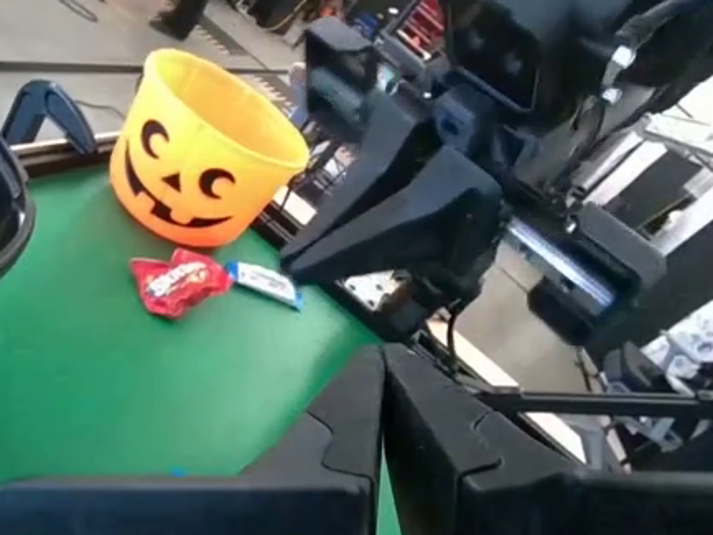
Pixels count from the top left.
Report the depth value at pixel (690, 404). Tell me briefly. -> 59.6 cm or so.
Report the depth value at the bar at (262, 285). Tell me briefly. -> 56.0 cm or so.
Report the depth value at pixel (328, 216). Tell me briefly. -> 20.4 cm or so.
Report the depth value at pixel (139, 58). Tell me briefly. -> 322.6 cm or so.
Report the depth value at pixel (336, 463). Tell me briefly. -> 6.0 cm or so.
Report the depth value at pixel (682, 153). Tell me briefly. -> 404.5 cm or so.
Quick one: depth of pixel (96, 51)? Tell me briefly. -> 289.7 cm, roughly.
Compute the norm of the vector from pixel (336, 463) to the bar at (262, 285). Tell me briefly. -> I'd say 50.9 cm.
